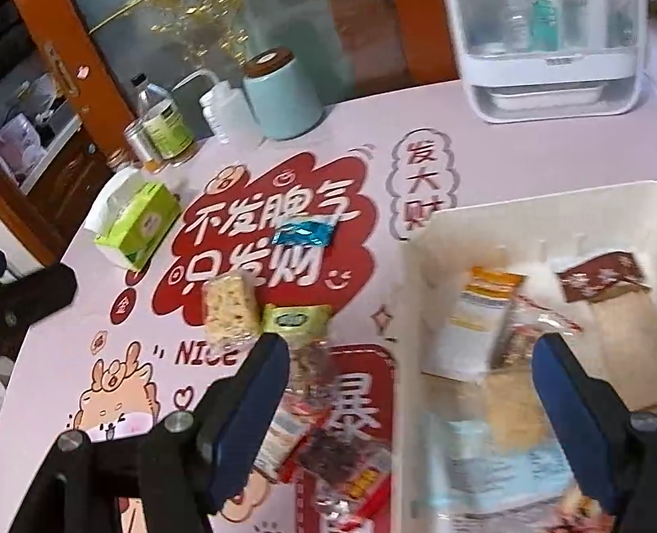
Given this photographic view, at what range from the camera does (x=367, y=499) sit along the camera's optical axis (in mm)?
289

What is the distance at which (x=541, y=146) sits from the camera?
45.4cm

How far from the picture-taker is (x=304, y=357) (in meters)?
0.371

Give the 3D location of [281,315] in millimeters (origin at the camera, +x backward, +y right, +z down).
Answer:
(-424, -50, 51)

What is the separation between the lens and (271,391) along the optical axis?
111mm

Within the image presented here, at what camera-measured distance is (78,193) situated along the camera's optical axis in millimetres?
1508

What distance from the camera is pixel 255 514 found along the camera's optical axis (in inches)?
12.55

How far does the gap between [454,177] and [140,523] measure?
54.8cm

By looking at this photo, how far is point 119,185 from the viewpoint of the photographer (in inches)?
22.88

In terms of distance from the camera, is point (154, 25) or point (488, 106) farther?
point (154, 25)

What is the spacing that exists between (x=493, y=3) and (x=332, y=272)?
1.237 ft

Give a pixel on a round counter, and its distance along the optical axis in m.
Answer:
(644, 144), 0.390 m

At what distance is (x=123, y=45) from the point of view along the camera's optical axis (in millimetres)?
682

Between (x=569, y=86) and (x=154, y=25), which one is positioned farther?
(x=154, y=25)

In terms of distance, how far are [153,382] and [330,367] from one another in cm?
23.5

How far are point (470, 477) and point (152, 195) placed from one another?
22.37 inches

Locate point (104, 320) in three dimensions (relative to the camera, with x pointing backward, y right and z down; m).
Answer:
(-0.562, -0.349, 0.088)

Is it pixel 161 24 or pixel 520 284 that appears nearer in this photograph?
pixel 520 284
